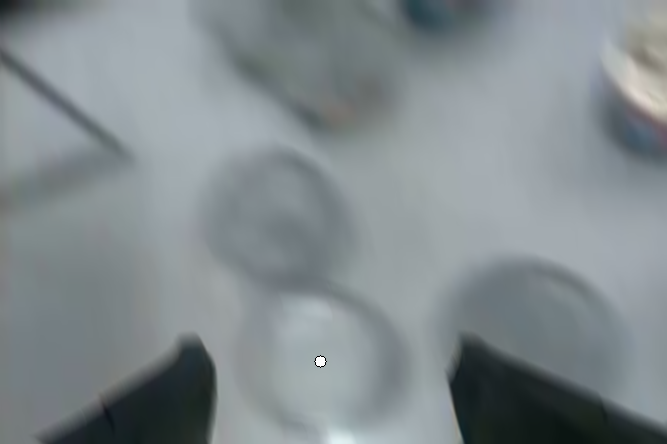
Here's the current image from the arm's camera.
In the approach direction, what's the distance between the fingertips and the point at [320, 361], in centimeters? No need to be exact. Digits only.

15

